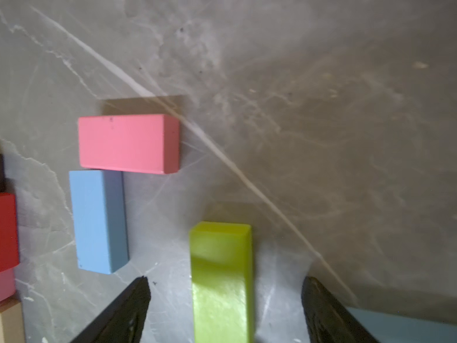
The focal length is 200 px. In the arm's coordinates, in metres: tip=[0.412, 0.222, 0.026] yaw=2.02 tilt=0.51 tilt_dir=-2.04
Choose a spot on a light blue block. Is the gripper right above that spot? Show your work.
Light blue block: pixel (97, 187)
Spot straight below the gripper: (223, 286)
Gap right in the image ~ -0.080 m
Gap up in the image ~ 0.042 m
Image right, in the arm's axes = (cos(yaw), sin(yaw)) = (cos(2.02), sin(2.02)) = (-0.434, 0.901)
Image up, in the arm's axes = (-sin(yaw), cos(yaw)) = (-0.901, -0.434)
Move = gap right * image right + gap up * image up = -0.080 * (-0.434, 0.901) + 0.042 * (-0.901, -0.434) = (-0.003, -0.090) m
New position = tip + move = (0.412, 0.222) + (-0.003, -0.090) = (0.409, 0.132) m
Distance to move = sqrt((-0.003)**2 + (-0.090)**2) = 0.090 m
Lined up (within 0.02 m)? 0.090 >= 0.02, so no
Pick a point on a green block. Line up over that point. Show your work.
Green block: pixel (220, 242)
Spot straight below the gripper: (223, 286)
Gap right in the image ~ -0.001 m
Gap up in the image ~ 0.021 m
Image right, in the arm's axes = (cos(yaw), sin(yaw)) = (cos(2.02), sin(2.02)) = (-0.434, 0.901)
Image up, in the arm's axes = (-sin(yaw), cos(yaw)) = (-0.901, -0.434)
Move = gap right * image right + gap up * image up = -0.001 * (-0.434, 0.901) + 0.021 * (-0.901, -0.434) = (-0.018, -0.010) m
New position = tip + move = (0.412, 0.222) + (-0.018, -0.010) = (0.394, 0.212) m
Distance to move = sqrt((-0.018)**2 + (-0.010)**2) = 0.021 m
Lined up before moving (within 0.02 m)? 0.021 >= 0.02, so no
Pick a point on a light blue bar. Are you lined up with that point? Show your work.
Light blue bar: pixel (402, 333)
Spot straight below the gripper: (223, 286)
Gap right in the image ~ 0.079 m
Gap up in the image ~ -0.015 m
Image right, in the arm's axes = (cos(yaw), sin(yaw)) = (cos(2.02), sin(2.02)) = (-0.434, 0.901)
Image up, in the arm's axes = (-sin(yaw), cos(yaw)) = (-0.901, -0.434)
Move = gap right * image right + gap up * image up = 0.079 * (-0.434, 0.901) + (-0.015) * (-0.901, -0.434) = (-0.021, 0.078) m
New position = tip + move = (0.412, 0.222) + (-0.021, 0.078) = (0.391, 0.300) m
Distance to move = sqrt((-0.021)**2 + 0.078**2) = 0.081 m
Lined up (within 0.02 m)? 0.081 >= 0.02, so no
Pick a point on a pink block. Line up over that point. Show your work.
Pink block: pixel (123, 142)
Spot straight below the gripper: (223, 286)
Gap right in the image ~ -0.057 m
Gap up in the image ~ 0.066 m
Image right, in the arm's axes = (cos(yaw), sin(yaw)) = (cos(2.02), sin(2.02)) = (-0.434, 0.901)
Image up, in the arm's axes = (-sin(yaw), cos(yaw)) = (-0.901, -0.434)
Move = gap right * image right + gap up * image up = -0.057 * (-0.434, 0.901) + 0.066 * (-0.901, -0.434) = (-0.035, -0.080) m
New position = tip + move = (0.412, 0.222) + (-0.035, -0.080) = (0.377, 0.142) m
Distance to move = sqrt((-0.035)**2 + (-0.080)**2) = 0.087 m
Lined up before moving (within 0.02 m)? 0.087 >= 0.02, so no
